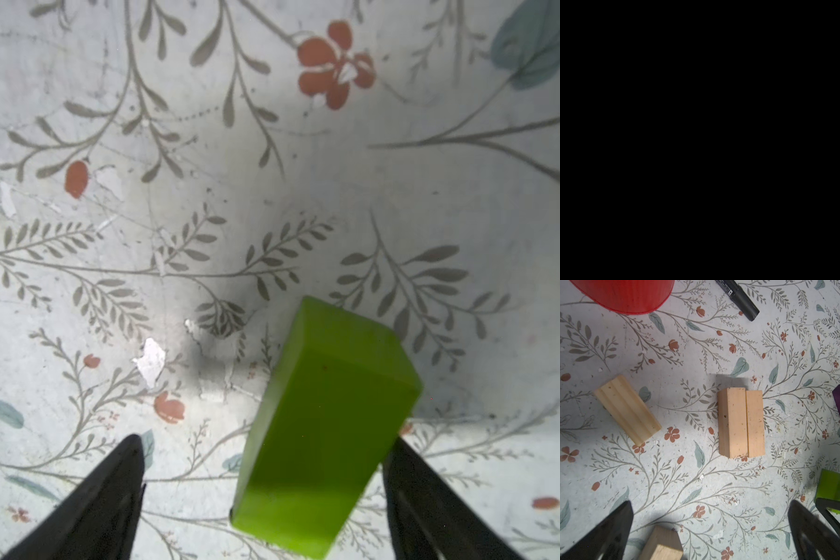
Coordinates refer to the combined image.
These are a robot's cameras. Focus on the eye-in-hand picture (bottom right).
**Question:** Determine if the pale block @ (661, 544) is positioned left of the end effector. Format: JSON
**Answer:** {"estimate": true}

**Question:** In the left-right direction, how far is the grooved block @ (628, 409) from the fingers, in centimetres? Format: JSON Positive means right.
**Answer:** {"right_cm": -7.6}

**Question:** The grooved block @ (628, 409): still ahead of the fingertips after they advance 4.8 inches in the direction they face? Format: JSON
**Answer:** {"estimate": false}

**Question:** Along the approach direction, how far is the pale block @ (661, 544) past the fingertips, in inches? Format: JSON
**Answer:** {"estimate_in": 1.0}

